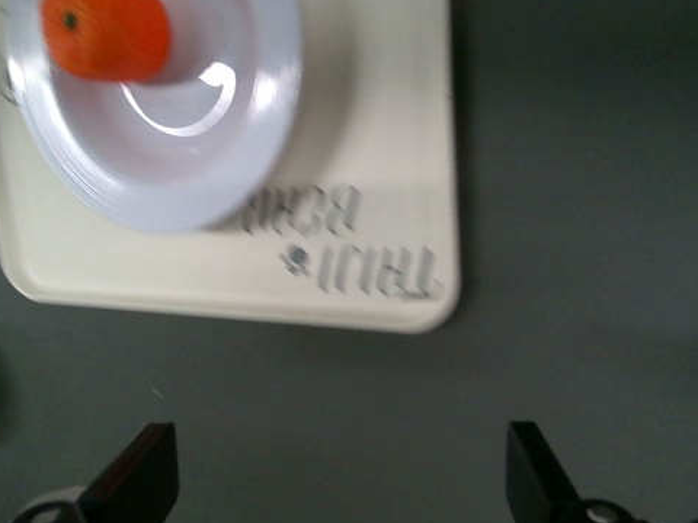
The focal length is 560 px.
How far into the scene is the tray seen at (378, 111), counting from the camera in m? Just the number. 0.326
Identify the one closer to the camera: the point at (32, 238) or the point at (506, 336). point at (506, 336)
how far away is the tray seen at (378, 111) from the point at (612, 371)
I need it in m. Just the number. 0.198
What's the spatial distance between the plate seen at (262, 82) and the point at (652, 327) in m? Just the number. 0.256
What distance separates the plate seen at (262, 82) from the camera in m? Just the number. 0.325
